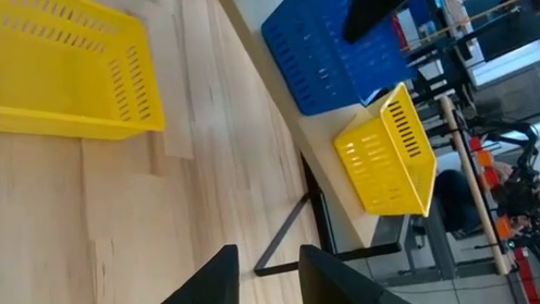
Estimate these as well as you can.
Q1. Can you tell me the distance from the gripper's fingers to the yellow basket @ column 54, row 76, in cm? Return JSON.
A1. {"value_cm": 29.8}

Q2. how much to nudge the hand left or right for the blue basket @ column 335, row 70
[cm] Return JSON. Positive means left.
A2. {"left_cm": -6.5}

